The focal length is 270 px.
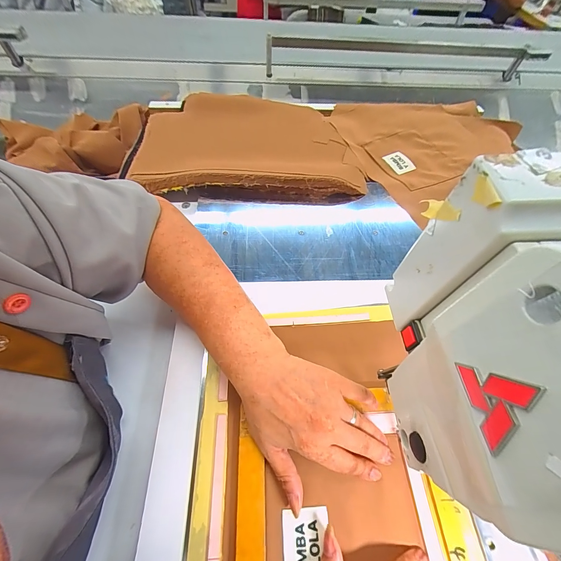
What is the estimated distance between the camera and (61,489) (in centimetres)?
22.5

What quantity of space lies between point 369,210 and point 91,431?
0.49m

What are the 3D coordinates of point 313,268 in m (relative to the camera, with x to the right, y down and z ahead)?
(0.049, -0.018, 0.395)

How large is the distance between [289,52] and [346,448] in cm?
93.6

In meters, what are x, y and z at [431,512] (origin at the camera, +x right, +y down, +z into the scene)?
(0.138, 0.212, 0.246)

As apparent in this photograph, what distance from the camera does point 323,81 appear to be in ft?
2.67

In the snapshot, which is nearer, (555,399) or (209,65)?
(555,399)

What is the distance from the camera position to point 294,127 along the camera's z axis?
22.61 inches

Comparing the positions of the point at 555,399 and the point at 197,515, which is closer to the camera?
the point at 555,399

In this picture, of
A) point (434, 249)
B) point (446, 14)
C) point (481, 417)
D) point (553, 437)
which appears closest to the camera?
point (553, 437)

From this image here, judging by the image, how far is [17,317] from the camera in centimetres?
19.3

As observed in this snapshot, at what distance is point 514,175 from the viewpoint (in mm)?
121

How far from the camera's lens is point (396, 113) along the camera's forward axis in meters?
0.61

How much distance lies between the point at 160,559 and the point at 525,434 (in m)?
0.31

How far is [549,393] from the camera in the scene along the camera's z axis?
95mm

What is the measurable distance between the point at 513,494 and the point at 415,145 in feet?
2.08

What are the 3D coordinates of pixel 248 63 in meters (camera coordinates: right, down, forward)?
(-0.091, -0.615, 0.765)

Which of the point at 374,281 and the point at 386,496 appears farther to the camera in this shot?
the point at 374,281

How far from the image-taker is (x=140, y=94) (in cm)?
76.6

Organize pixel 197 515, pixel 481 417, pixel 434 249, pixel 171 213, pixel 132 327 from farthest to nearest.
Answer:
pixel 132 327
pixel 171 213
pixel 197 515
pixel 434 249
pixel 481 417

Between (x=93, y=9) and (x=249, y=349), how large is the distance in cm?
140.2

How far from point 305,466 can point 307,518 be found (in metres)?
0.04

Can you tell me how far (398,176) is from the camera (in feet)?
1.72
